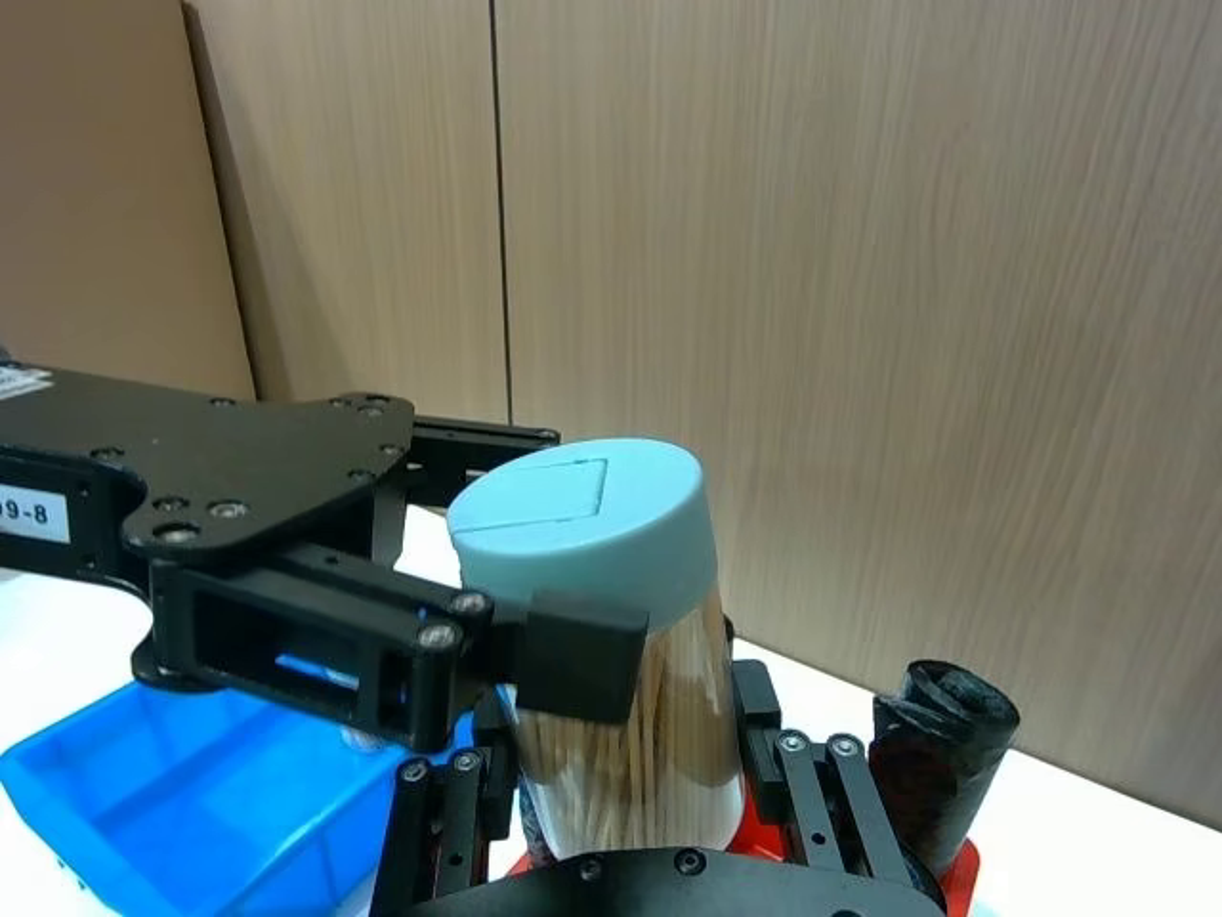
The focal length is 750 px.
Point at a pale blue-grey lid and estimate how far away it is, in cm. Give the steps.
Pixel: (600, 516)
Endpoints: (451, 534), (713, 534)
Apparent size = 713 - 451 = 262 px
Real size ≈ 4.3 cm
Distance from the camera = focal length · real size / apparent size = 750 · 4.3 / 262 = 12.3 cm
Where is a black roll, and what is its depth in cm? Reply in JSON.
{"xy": [944, 734], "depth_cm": 30.3}
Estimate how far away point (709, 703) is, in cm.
13.3
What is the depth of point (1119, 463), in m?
0.413
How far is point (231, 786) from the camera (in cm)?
46.0
